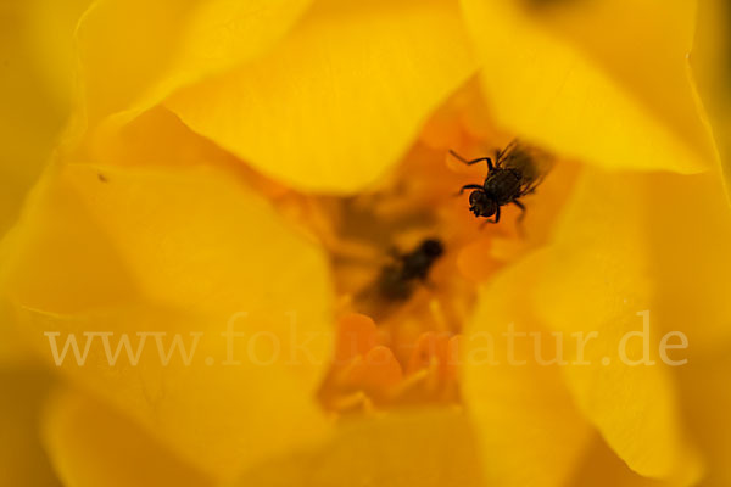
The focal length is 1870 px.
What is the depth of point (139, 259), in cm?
9.9
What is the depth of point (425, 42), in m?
0.100
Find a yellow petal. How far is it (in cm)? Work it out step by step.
Position in the image: (612, 308)
Opposite edges: (582, 177), (651, 476)
Size in pixels = √((651 - 582)² + (476 - 177)²) = 307 px
Physical size ≈ 1.6 cm
Depth = focal length · physical size / size in pixels = 1870 · 1.6 / 307 = 9.7 cm
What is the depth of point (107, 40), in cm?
10.2
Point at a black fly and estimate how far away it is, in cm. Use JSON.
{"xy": [504, 180], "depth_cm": 11.1}
